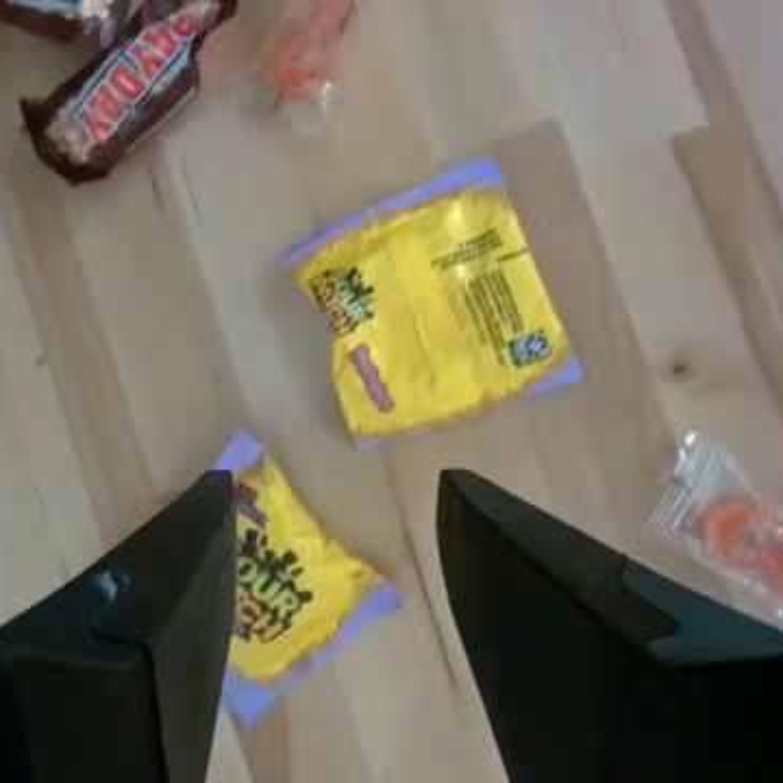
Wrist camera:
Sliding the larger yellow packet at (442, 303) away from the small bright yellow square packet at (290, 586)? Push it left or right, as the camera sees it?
Right
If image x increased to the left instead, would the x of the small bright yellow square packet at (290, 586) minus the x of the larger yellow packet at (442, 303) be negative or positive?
Positive
